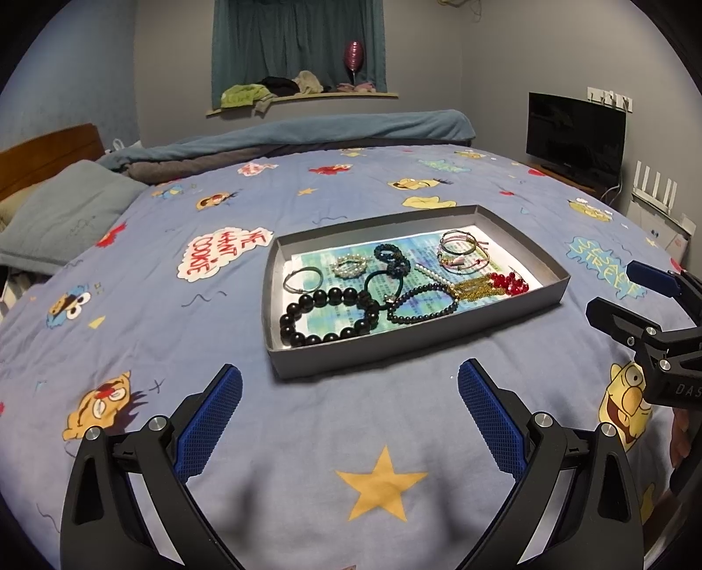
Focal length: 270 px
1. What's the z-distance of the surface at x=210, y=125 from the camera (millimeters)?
1693 millimeters
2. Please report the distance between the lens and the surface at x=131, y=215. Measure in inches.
22.3 inches
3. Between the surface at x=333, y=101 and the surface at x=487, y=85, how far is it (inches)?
52.1 inches
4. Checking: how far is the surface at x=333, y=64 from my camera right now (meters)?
2.066 meters
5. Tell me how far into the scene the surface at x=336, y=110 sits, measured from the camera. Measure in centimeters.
191.2 centimeters
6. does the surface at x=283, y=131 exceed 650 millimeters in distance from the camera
yes
